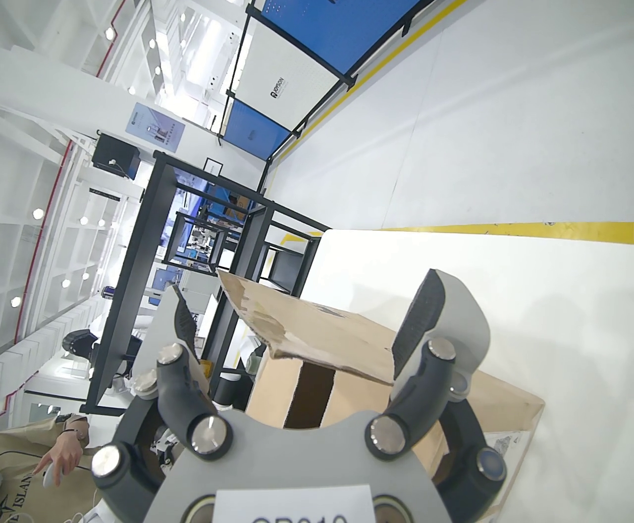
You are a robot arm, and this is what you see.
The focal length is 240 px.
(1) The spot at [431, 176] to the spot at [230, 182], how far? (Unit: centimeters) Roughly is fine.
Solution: Close to 98 cm.
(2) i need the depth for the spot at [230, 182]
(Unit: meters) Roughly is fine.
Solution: It's 0.72 m away.
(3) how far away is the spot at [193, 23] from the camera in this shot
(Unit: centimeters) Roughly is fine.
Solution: The depth is 387 cm.
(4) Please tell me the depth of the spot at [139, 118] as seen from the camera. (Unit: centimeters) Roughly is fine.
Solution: Close to 317 cm.
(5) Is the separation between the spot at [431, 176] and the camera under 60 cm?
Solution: No.
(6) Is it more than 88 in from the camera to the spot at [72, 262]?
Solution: Yes.
